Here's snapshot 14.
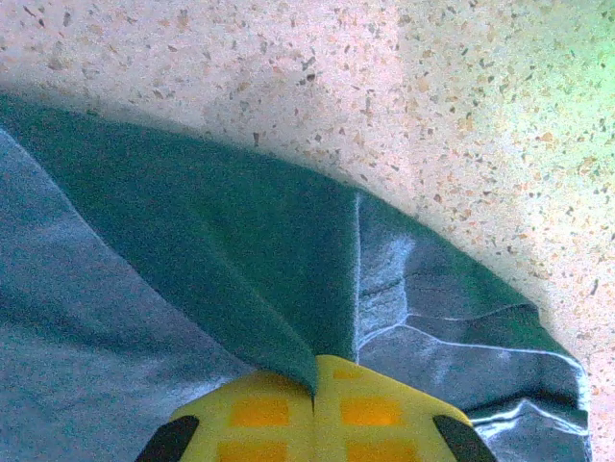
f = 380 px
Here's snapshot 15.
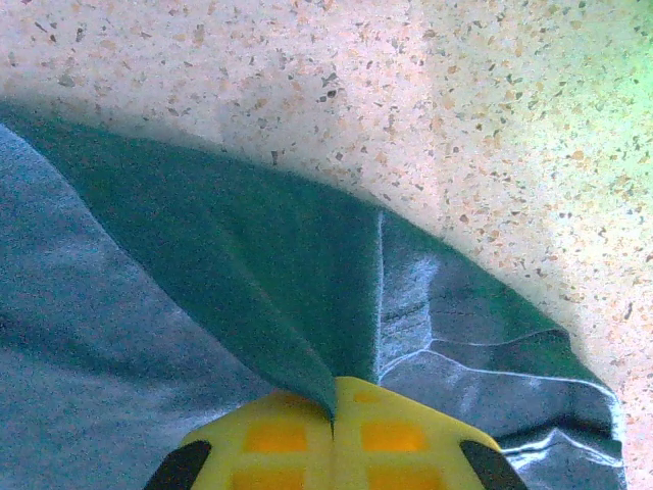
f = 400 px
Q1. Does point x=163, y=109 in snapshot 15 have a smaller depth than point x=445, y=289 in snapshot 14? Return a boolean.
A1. True

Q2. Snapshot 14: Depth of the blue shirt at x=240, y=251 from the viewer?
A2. 130 millimetres.

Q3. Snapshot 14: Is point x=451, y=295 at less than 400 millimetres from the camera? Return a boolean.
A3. True

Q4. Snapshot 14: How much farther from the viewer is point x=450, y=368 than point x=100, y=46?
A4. 49 millimetres.

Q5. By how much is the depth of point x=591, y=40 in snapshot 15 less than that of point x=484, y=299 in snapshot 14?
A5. 23 millimetres.

